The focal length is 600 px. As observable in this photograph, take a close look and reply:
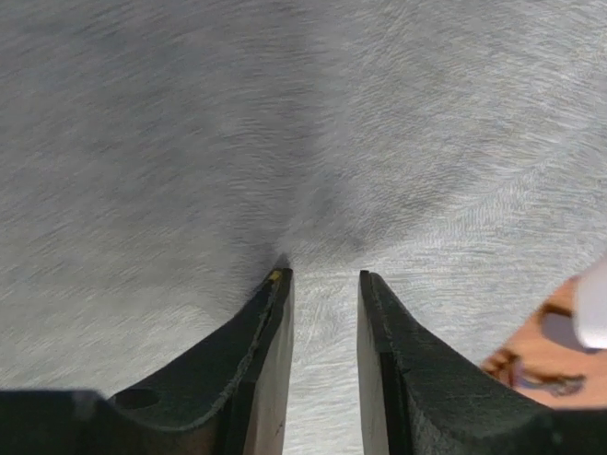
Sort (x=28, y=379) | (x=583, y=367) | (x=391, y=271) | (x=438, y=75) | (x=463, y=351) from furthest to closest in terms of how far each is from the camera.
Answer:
(x=583, y=367) > (x=463, y=351) > (x=391, y=271) > (x=28, y=379) > (x=438, y=75)

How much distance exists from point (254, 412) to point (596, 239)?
6.99 inches

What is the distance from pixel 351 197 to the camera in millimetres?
136

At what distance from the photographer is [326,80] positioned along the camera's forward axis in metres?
0.11

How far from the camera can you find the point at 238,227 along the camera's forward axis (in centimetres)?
12.8

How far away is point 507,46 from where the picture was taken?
11.8 centimetres

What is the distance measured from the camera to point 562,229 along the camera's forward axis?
0.640 feet

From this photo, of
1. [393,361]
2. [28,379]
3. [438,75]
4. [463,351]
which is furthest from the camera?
[463,351]

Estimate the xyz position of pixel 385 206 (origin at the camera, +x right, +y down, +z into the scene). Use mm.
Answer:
(20, -5, 144)

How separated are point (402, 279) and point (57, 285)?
0.10 m

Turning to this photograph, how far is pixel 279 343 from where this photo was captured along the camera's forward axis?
0.363 ft

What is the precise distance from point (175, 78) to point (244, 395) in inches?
1.95

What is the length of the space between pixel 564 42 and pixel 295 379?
13.0cm

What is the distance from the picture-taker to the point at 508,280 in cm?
20.9

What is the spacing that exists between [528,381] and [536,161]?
0.742ft

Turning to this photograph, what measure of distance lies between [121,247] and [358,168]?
5.1cm

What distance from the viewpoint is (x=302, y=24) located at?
0.10 m

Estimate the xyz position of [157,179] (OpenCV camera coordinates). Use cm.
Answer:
(-2.6, -0.9, 10.8)

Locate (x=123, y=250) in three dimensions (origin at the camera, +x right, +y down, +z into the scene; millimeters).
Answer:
(-35, 4, 119)

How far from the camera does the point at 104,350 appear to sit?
0.14 metres

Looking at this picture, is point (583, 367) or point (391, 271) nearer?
point (391, 271)

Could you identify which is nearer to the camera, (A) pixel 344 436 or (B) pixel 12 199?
(B) pixel 12 199
